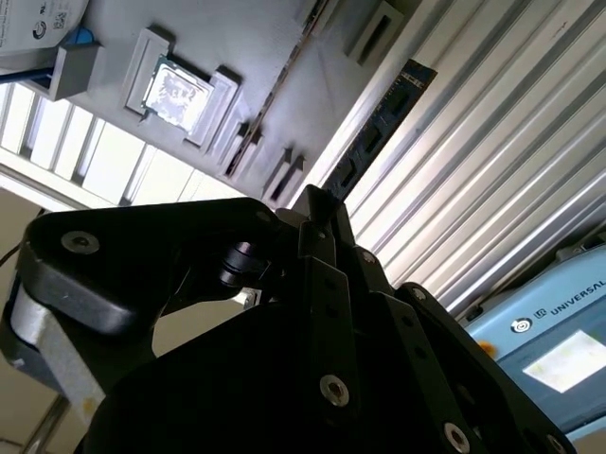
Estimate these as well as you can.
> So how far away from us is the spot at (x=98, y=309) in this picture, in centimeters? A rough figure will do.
Roughly 7 centimeters.
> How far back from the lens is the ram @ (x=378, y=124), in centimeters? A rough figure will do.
Approximately 14 centimeters.
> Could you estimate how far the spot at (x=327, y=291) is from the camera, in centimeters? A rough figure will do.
The camera is 9 centimeters from the spot at (x=327, y=291).
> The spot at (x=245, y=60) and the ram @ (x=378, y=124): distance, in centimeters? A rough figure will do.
It comes to 14 centimeters.
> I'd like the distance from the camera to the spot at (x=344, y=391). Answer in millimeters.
64 millimeters from the camera.
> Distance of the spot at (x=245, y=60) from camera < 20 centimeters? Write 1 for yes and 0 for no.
0
